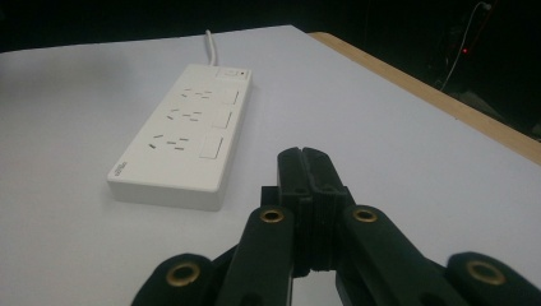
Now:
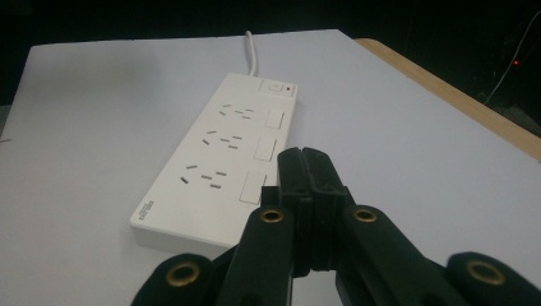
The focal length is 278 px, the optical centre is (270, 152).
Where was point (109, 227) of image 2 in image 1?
[90, 189]
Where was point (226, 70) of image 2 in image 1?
[189, 64]
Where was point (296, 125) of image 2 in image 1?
[252, 104]
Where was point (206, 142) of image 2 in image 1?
[170, 117]
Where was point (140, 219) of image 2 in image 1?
[116, 175]
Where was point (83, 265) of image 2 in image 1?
[70, 217]
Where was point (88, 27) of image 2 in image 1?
[54, 35]
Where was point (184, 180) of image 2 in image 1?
[152, 146]
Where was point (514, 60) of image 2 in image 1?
[463, 48]
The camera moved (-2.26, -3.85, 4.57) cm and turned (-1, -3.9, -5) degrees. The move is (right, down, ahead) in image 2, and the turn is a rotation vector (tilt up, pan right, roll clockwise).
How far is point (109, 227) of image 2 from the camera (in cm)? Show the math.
Match in image 1: (90, 189)
Lens distortion: small
With the camera's turn undone = (90, 189) rotated by (1, 3.9, 5) degrees = (114, 168)
Parallax in y = 168 - 227 = -59 px
Pixels from centre = 168 - 152 = 16 px
Depth = (focal length * move down - pixels from centre * move ahead) / parallax = (278 * (-3.85) - 16 * 4.57) / (-59) = (-1070.3 - 73.12) / (-59) = -1143.42 / (-59) = 19.4 cm
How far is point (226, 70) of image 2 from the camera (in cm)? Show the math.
Match in image 1: (189, 64)
Lens distortion: small
With the camera's turn undone = (189, 64) rotated by (1, 3.9, 5) degrees = (217, 54)
Parallax in y = 54 - 70 = -16 px
Pixels from centre = 54 - 152 = -98 px
Depth = (focal length * move down - pixels from centre * move ahead) / parallax = (278 * (-3.85) - (-98) * 4.57) / (-16) = (-1070.3 - (-447.86)) / (-16) = -622.44 / (-16) = 38.9 cm
